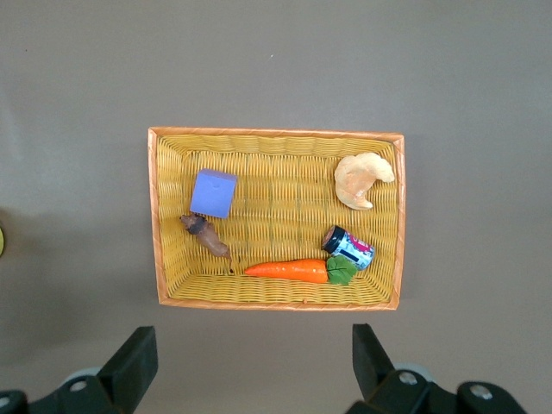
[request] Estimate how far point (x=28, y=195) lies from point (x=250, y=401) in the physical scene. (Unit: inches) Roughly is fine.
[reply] 22 in
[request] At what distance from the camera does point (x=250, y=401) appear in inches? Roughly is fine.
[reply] 25 in
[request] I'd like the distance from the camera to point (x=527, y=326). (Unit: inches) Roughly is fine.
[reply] 24 in
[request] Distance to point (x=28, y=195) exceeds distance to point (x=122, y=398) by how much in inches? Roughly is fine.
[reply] 18 in
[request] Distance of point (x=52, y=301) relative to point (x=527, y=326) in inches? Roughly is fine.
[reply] 34 in
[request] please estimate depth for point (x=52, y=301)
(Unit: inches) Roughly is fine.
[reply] 24 in
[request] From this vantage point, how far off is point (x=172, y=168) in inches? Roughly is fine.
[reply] 21 in
